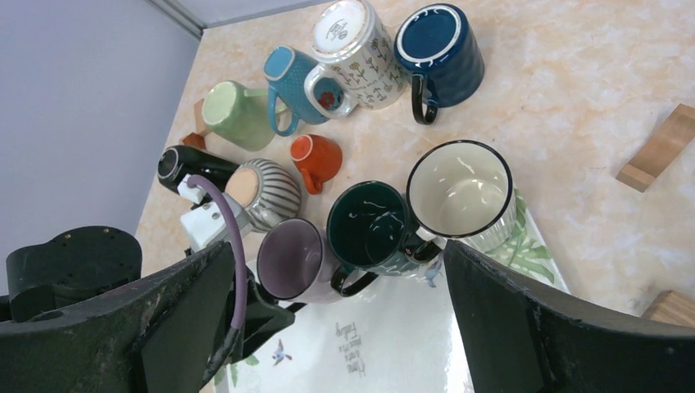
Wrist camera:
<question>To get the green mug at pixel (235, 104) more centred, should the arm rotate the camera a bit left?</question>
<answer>yes</answer>
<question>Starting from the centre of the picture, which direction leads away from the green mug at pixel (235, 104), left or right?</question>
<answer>right</answer>
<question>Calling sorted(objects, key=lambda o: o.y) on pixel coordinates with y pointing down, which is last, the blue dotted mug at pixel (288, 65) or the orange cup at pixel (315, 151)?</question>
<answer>the orange cup</answer>
